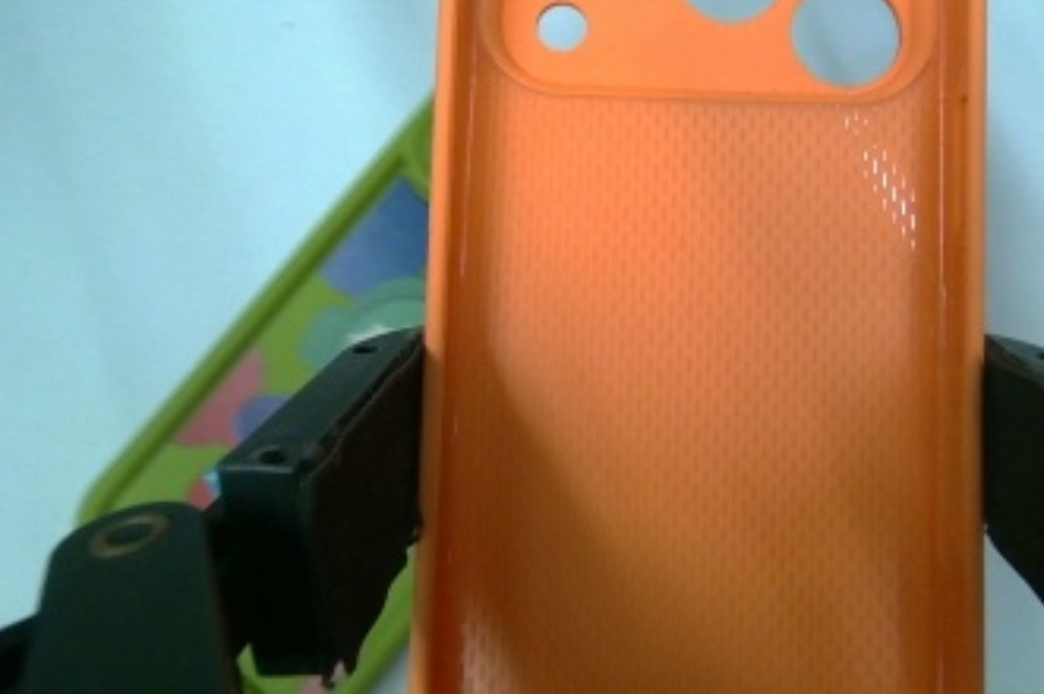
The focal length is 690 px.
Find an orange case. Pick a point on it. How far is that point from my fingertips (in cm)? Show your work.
Where the fingertips would meet: pixel (681, 355), depth ≈ 11.2 cm
Orange case: pixel (704, 421), depth ≈ 8.8 cm
Forward = object depth - fingertip depth = 8.8 - 11.2 = -2.4 cm
Right of the fingertips ≈ 0.1 cm
Down from the fingertips ≈ 0.7 cm
Straight-line distance = √(forward² + right² + down²) = √((-2.4)² + 0.1² + 0.7²) = 2.5 cm
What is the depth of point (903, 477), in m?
0.09
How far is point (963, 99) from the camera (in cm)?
8.6
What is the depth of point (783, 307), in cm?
8.9
